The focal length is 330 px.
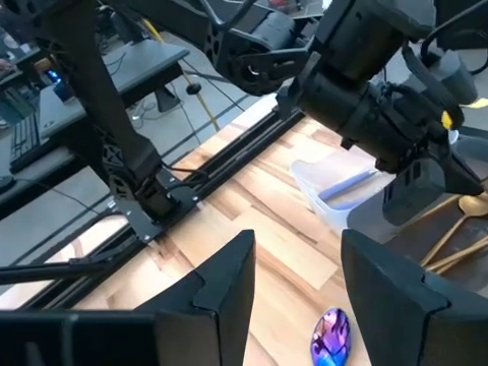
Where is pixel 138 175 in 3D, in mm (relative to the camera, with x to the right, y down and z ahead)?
(-165, -12, 539)

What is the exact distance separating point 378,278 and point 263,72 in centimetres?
24.4

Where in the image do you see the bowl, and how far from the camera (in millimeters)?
(331, 181), 536 millimeters

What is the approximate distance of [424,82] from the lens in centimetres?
26.4

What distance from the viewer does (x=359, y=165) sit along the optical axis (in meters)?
0.536

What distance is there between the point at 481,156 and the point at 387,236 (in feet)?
0.495

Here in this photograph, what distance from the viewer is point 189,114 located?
3158 mm

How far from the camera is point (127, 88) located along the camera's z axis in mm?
923

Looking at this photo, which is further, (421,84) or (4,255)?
(4,255)

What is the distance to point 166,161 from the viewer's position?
2.678 meters

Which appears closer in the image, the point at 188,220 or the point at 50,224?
the point at 188,220

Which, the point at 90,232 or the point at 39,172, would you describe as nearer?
the point at 90,232

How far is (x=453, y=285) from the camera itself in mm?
66

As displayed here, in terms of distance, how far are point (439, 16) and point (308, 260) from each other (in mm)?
2301

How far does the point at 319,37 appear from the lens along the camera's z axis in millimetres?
267

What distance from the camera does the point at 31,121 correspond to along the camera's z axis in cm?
120.5

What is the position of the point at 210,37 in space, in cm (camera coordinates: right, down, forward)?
(-2.9, -13.2, 30.2)

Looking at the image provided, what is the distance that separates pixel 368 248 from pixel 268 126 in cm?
65.0
